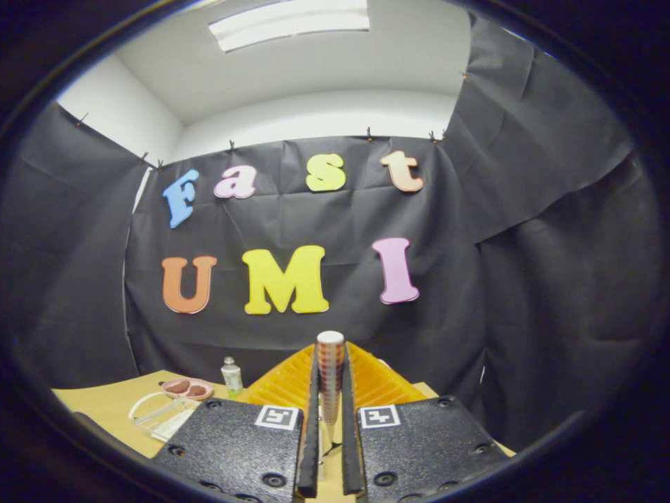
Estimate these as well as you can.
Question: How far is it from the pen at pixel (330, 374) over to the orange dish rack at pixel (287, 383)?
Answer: 2.8 centimeters

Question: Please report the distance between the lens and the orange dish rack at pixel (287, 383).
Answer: 9.0 centimeters

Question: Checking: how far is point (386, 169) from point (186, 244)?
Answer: 109.6 centimeters

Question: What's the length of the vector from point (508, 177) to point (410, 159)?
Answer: 59.3 centimeters

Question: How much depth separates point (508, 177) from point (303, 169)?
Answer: 47.5 centimeters

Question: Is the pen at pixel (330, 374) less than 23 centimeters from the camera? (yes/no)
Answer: Yes

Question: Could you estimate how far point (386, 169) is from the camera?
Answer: 107.7 centimeters

